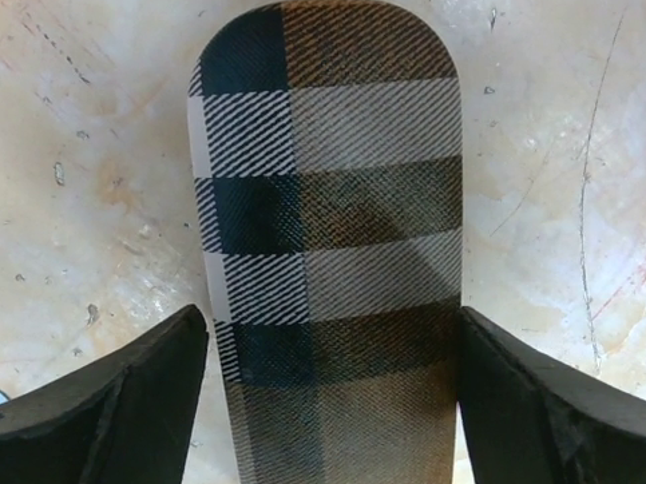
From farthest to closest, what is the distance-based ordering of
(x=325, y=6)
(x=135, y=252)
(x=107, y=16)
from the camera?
(x=135, y=252), (x=107, y=16), (x=325, y=6)

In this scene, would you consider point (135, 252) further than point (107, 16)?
Yes

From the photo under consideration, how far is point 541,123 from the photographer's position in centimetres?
14.1

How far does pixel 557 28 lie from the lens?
0.134m

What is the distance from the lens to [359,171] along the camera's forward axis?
111mm

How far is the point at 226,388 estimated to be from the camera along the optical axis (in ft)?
0.422

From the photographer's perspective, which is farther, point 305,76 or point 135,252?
point 135,252

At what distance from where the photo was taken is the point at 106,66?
13.4 centimetres

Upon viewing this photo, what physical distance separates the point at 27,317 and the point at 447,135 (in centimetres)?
13.2

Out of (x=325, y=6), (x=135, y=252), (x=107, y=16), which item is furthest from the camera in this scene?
(x=135, y=252)

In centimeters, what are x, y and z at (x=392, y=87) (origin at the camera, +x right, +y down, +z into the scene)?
(1.4, -3.2, 10.9)

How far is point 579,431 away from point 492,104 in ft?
0.305

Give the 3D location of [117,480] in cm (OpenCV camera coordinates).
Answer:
(-3.5, 4.1, 8.8)

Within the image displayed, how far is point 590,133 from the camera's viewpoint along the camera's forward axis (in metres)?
0.142

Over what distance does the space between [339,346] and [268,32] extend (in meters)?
0.070

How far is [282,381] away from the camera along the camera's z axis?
12.3cm

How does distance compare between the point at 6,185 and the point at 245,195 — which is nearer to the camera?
the point at 245,195

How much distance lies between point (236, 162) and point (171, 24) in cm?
4.8

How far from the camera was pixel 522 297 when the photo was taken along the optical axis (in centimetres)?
15.8

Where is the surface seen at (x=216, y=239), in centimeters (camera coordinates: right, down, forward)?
(-2.4, 0.0, 11.7)

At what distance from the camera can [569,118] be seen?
0.141 m

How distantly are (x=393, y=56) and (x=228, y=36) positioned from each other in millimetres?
34

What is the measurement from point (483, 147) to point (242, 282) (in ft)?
0.248
